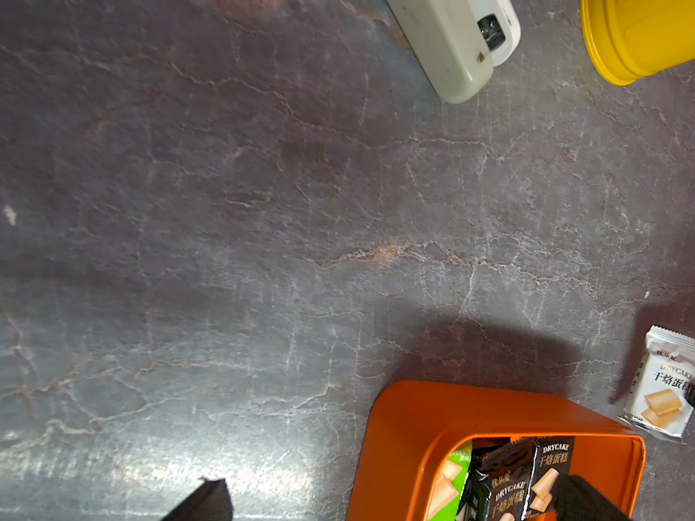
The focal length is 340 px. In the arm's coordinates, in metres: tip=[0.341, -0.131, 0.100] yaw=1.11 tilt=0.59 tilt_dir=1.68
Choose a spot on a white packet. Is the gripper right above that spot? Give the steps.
White packet: pixel (678, 357)
Going straight down, the gripper lands at: (306, 381)
Error right in the image ≈ 0.318 m
Error up in the image ≈ -0.031 m, ignoring height (the point only appears above the landing spot because of the viewpoint)
Image right, in the arm's axes = (cos(yaw), sin(yaw)) = (cos(1.11), sin(1.11)) = (0.445, 0.896)
Image up, in the arm's axes = (-sin(yaw), cos(yaw)) = (-0.896, 0.445)
Move = error right · image right + error up · image up = 0.318 · (0.445, 0.896) + (-0.031) · (-0.896, 0.445) = (0.169, 0.271) m
New position = tip + move = (0.341, -0.131) + (0.169, 0.271) = (0.510, 0.140) m
Distance to move = √(0.169² + 0.271²) = 0.319 m
Lined up (within 0.02 m)? 0.319 ≥ 0.02, so no
